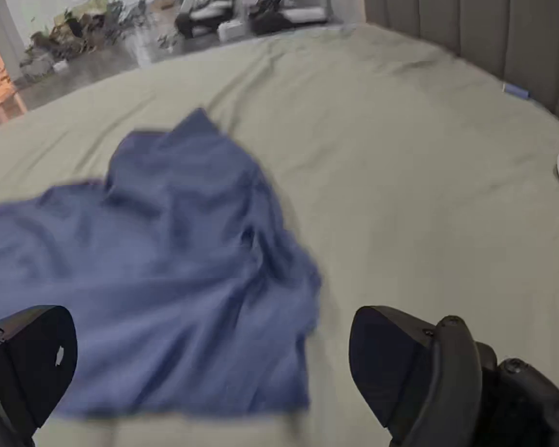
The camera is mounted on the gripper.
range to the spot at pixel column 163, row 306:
213 mm.
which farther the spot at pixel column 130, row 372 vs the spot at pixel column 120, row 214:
The spot at pixel column 120, row 214.
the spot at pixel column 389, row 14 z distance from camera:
744 mm.
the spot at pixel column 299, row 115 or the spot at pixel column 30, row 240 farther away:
The spot at pixel column 299, row 115.
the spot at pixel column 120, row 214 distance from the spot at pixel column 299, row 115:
301 mm.
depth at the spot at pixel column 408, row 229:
258 mm.
